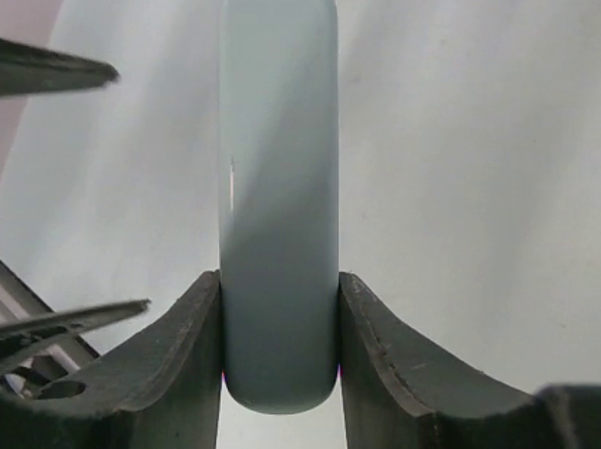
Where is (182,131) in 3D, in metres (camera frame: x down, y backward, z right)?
(-0.066, -0.389, -0.084)

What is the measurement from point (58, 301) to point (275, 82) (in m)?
0.390

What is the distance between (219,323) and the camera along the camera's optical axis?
0.425ft

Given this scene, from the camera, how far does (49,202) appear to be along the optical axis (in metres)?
0.475

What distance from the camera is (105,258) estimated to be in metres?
0.425

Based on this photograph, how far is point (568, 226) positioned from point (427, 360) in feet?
0.635

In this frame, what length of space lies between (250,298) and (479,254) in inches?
6.80

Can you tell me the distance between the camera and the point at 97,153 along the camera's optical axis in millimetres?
441

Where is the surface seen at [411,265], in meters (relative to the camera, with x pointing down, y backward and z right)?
(0.020, -0.291, 0.055)

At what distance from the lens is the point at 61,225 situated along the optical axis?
0.462 m

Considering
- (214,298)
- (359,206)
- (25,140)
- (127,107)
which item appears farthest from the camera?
(25,140)

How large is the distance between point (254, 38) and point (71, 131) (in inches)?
15.16

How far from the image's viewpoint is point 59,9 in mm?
521

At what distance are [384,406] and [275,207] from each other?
0.060 m

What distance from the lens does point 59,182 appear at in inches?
18.44

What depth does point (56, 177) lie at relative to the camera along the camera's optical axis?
0.472 metres

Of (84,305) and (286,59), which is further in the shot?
(84,305)

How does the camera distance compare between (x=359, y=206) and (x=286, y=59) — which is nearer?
(x=286, y=59)

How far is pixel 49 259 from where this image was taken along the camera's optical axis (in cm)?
46.6

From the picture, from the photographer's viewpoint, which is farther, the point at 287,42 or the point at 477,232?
the point at 477,232

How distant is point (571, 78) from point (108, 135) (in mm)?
326

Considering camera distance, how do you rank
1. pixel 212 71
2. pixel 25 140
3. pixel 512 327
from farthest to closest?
pixel 25 140 → pixel 212 71 → pixel 512 327

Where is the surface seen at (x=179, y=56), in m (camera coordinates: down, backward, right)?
(-0.122, -0.399, -0.089)
